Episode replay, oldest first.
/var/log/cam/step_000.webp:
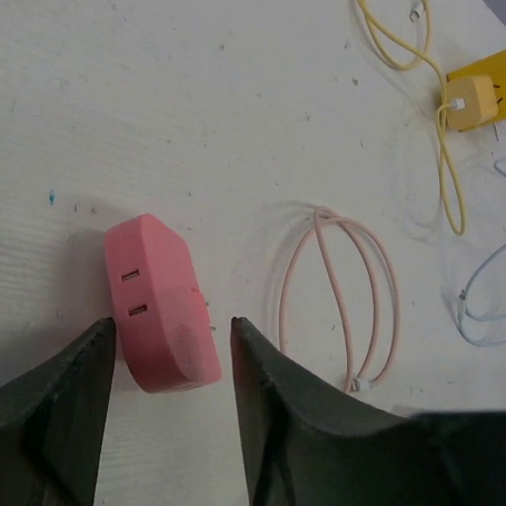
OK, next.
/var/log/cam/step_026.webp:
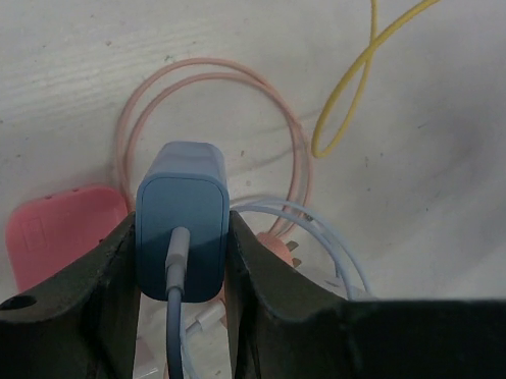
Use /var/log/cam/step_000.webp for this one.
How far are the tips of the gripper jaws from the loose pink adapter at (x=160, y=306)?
0.008 metres
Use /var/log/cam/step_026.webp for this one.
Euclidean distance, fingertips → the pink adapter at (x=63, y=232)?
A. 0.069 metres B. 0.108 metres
A
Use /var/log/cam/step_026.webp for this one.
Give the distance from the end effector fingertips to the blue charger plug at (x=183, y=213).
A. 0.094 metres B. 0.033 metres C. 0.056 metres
B
